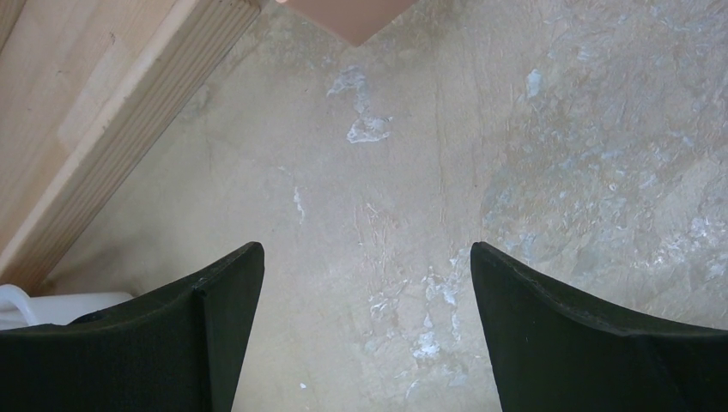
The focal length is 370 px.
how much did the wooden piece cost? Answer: can't tell from the photo.
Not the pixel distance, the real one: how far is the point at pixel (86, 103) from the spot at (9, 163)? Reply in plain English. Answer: It comes to 16.6 cm.
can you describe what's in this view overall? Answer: the camera looks down at a worn, grayish-beige surface with pale, patchy marks. a light wooden piece runs across the upper left, part of a pinkish-brown object pokes in at the top, and a white object with a curved edge sits at the lower left. two dark gripper fingers reach in from the bottom corners.
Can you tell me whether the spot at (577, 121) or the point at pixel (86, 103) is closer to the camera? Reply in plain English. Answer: The spot at (577, 121), I think.
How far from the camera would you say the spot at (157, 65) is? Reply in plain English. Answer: I'd say 27.6 cm.
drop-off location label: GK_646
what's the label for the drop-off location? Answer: the drop-off location label is GK_646.
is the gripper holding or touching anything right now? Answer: no, the fingers are open with nothing between them.
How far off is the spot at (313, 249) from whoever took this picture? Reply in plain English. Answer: 30.3 cm.
